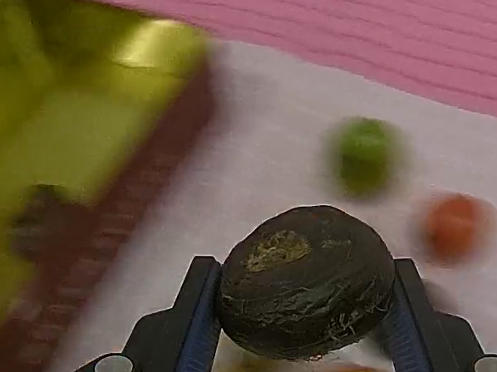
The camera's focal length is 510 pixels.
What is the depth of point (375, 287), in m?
0.10
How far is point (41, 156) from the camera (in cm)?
27.2
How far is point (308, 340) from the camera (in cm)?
9.9
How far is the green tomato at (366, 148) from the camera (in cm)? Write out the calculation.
True size ~ 3.7 cm
Opposite edges: (366, 118), (366, 196)
Size in the image = 196 - 118 = 78 px
Distance from the camera = focal length * true size / size in the image = 510 * 3.7 / 78 = 24.2 cm
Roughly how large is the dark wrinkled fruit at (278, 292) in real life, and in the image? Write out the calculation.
True size ~ 4.0 cm
Opposite edges: (217, 317), (387, 250)
Size in the image = sqrt((387 - 217)**2 + (317 - 250)**2) = 183 px
